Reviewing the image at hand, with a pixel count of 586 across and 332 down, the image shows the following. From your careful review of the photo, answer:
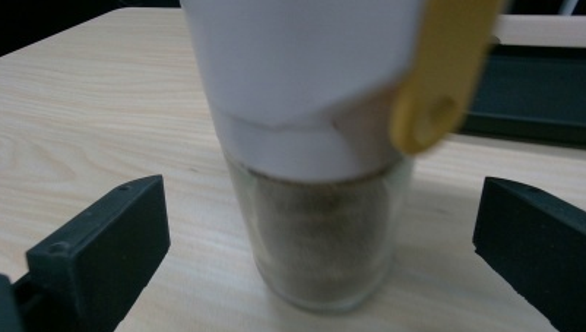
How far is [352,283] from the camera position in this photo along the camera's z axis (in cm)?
10.9

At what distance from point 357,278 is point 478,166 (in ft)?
0.334

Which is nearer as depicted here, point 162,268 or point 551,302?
point 551,302

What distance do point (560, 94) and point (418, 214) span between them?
0.455 ft

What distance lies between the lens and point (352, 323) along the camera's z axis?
0.112 metres

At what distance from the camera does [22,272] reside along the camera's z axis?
5.09 inches

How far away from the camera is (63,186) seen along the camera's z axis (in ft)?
0.588

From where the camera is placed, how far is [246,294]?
123 millimetres

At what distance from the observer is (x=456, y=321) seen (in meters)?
0.110

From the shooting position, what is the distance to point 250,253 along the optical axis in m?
0.136

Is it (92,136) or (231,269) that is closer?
(231,269)

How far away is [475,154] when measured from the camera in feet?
0.568

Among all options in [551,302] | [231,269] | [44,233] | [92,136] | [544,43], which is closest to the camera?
[551,302]

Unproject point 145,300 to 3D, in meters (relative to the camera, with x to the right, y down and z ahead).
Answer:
(-0.058, 0.053, 0.124)

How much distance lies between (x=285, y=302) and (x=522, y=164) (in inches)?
5.50

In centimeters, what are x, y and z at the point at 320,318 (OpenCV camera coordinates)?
(1.0, 5.5, 11.4)

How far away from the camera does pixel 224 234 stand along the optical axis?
145 millimetres

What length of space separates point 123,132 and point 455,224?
8.25 inches

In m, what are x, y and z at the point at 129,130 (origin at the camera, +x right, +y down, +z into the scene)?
(-0.113, -0.024, 0.218)

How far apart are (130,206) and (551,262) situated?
0.304 feet

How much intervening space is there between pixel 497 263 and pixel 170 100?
235 mm

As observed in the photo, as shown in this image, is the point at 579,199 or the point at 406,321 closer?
the point at 406,321

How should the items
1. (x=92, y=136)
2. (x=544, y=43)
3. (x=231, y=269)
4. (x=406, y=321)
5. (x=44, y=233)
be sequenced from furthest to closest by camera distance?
(x=544, y=43), (x=92, y=136), (x=44, y=233), (x=231, y=269), (x=406, y=321)
